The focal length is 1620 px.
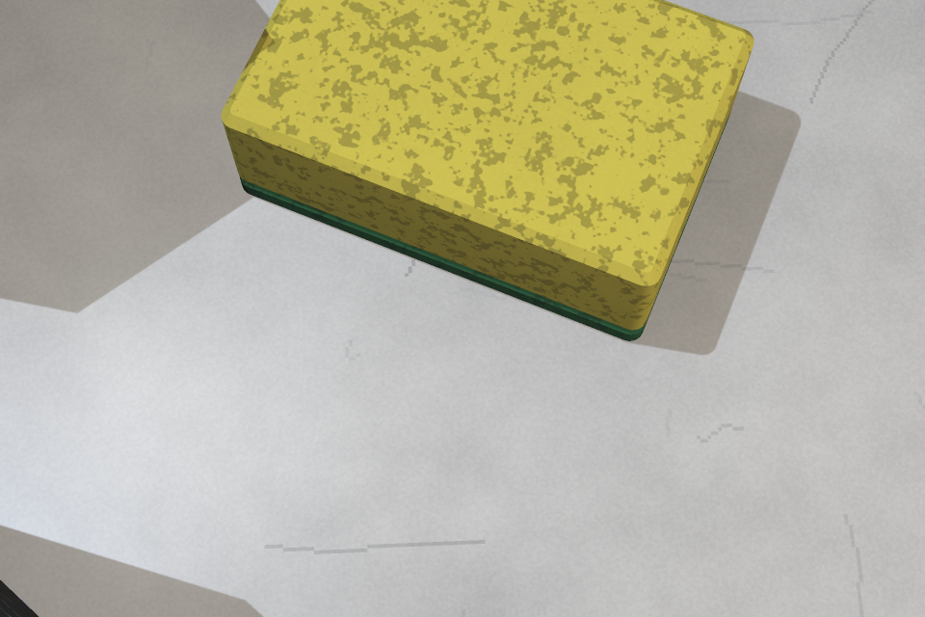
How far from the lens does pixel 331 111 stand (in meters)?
0.317

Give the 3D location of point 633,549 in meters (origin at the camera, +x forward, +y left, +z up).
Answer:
(0.323, -0.034, -0.048)

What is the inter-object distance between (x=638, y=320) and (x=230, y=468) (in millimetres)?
88

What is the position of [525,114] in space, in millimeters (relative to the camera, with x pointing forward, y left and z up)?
(317, -12, 38)

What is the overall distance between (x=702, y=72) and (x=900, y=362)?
2.91 inches

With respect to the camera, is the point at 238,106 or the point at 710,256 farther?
the point at 710,256

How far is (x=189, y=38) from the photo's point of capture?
1.188 feet

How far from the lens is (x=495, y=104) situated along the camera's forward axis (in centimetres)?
31.7

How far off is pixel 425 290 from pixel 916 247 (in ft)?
0.345

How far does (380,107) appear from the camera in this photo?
31.7 cm

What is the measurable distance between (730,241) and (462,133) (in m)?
0.068

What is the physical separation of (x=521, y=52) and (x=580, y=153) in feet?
0.081

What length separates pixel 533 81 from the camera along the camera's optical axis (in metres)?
0.319

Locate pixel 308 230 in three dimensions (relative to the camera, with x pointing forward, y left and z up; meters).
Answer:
(0.346, 0.033, 0.017)

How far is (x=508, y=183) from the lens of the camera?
31.2cm

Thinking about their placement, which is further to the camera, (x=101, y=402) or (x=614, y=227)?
(x=101, y=402)

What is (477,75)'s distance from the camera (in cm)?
32.0

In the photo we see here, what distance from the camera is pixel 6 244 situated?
0.345 meters

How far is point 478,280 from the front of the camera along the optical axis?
33.9cm

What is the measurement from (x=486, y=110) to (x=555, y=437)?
0.068 meters

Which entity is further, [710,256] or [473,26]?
[710,256]
